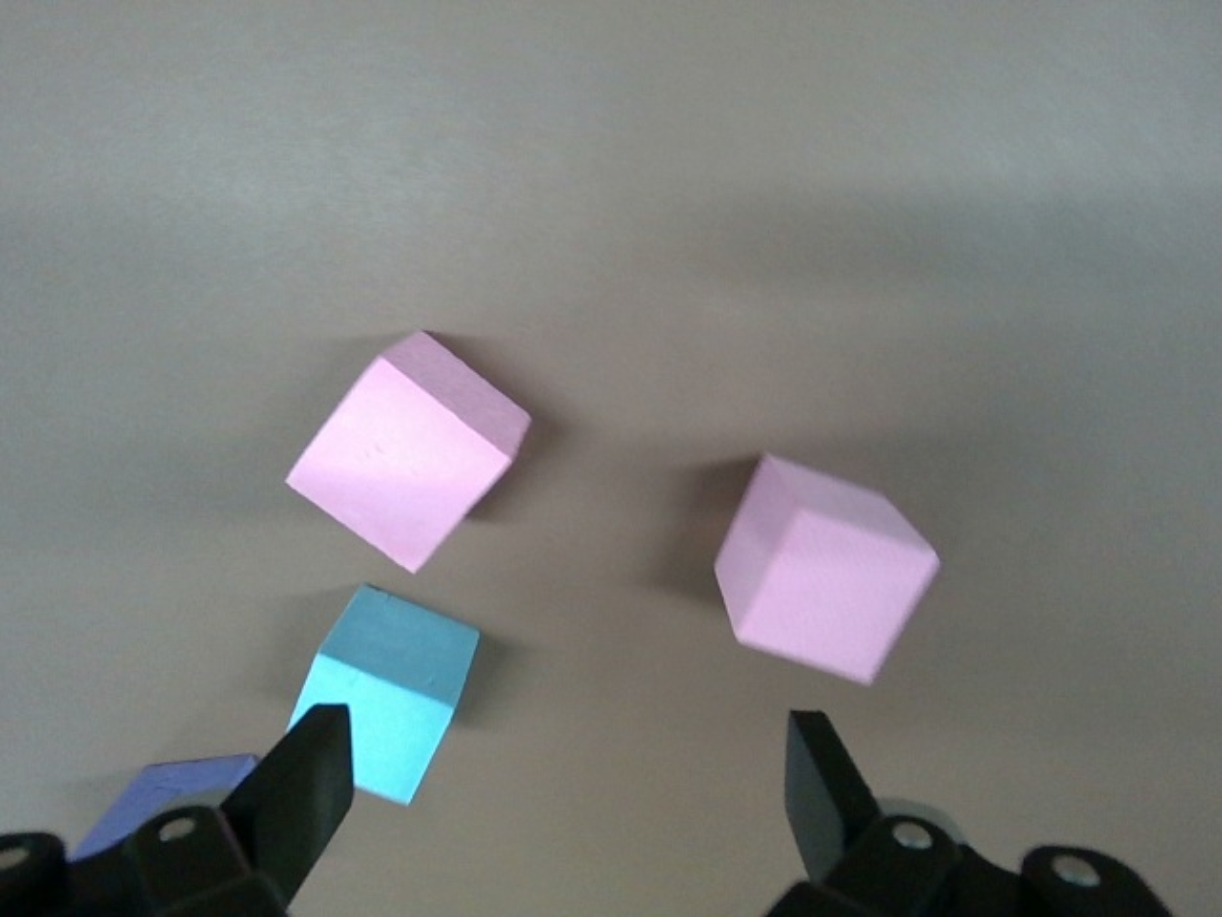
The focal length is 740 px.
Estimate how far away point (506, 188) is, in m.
0.294
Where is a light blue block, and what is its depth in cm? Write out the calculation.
Location: (392, 660)
Edges: (311, 664), (449, 721)
Size in pixels = sqrt((449 - 311)**2 + (721 - 664)**2) = 149 px
True size ~ 6.2 cm
Depth = focal length * true size / size in pixels = 740 * 6.2 / 149 = 30.8 cm
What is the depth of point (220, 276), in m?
0.306
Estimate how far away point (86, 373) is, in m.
0.321
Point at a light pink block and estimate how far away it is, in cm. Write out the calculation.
Location: (422, 434)
Edges: (349, 528), (473, 372)
Size in pixels = sqrt((473 - 349)**2 + (528 - 372)**2) = 199 px
True size ~ 8.0 cm
Depth = focal length * true size / size in pixels = 740 * 8.0 / 199 = 29.7 cm
